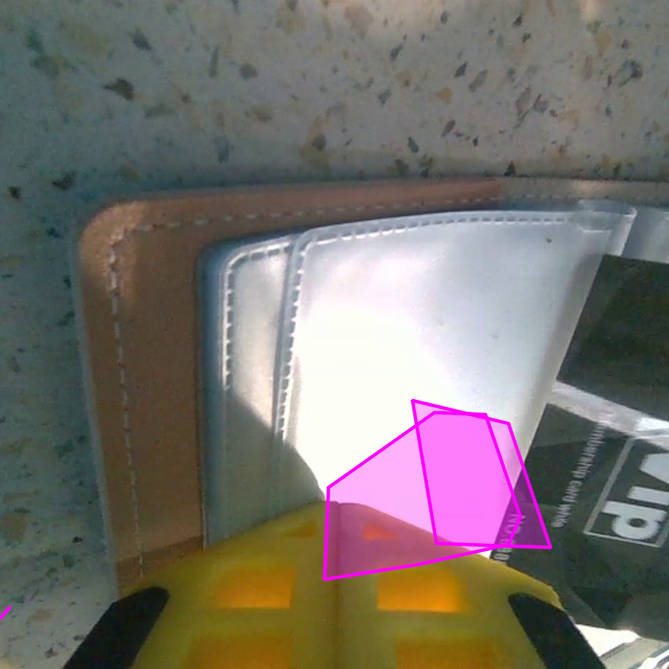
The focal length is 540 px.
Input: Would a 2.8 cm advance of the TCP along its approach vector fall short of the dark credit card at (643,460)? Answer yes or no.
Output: no
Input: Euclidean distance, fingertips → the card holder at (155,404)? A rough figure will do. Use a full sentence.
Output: The straight-line distance between the gripper tips and the card holder at (155,404) is 4 cm.
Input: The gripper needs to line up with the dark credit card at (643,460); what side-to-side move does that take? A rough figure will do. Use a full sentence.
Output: Compared with the fingertips, the dark credit card at (643,460) sits off to the side by 6 cm to the right.
